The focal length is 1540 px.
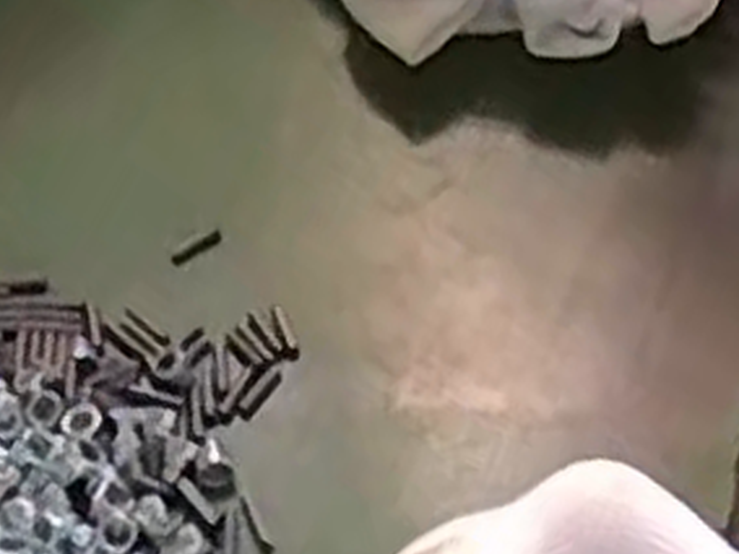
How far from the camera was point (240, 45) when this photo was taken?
1.292 ft

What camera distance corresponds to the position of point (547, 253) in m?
0.35

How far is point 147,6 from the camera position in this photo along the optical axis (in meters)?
0.40

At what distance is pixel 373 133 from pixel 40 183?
0.08 metres

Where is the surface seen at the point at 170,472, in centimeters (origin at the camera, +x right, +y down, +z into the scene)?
(-4.1, 4.1, 32.2)

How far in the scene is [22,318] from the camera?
0.35 metres

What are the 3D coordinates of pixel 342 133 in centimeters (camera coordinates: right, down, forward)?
(-0.6, -3.5, 38.1)

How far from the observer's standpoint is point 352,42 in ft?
1.27

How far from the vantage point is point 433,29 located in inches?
14.53

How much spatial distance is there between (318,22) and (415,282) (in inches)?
3.16

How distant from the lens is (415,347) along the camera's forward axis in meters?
0.34

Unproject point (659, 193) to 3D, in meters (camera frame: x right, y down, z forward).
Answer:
(0.069, -0.020, 0.366)

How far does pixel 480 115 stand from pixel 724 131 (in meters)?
0.06

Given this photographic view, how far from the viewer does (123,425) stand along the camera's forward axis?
327 mm

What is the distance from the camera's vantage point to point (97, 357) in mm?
341
